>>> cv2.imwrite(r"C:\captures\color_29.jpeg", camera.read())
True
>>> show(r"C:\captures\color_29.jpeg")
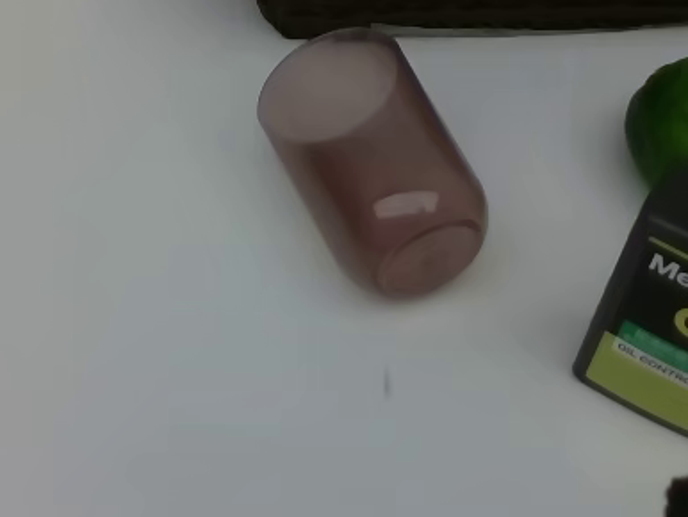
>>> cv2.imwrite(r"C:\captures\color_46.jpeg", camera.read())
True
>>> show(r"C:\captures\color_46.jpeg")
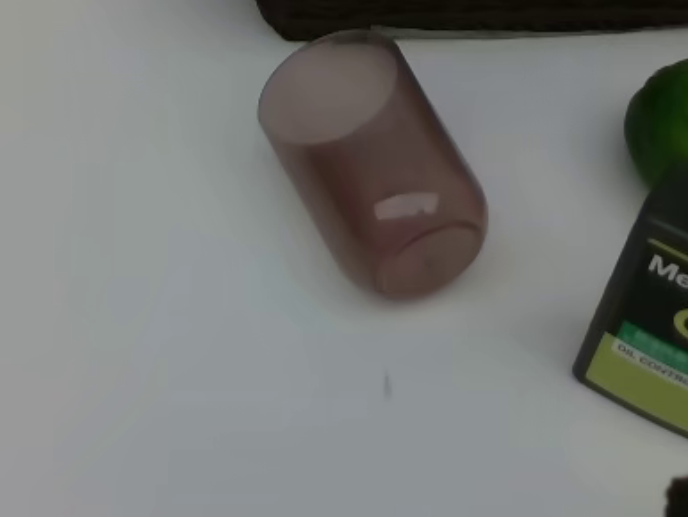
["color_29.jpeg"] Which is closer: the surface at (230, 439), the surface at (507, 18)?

surface at (230, 439)

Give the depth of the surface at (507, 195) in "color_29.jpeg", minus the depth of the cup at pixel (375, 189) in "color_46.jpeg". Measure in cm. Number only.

7.5

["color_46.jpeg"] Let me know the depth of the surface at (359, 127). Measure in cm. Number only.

41.9

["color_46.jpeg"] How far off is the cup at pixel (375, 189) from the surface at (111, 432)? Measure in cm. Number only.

13.5

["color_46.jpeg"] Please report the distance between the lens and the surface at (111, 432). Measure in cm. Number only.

40.4

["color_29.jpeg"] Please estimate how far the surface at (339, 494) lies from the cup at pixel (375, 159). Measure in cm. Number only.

12.5

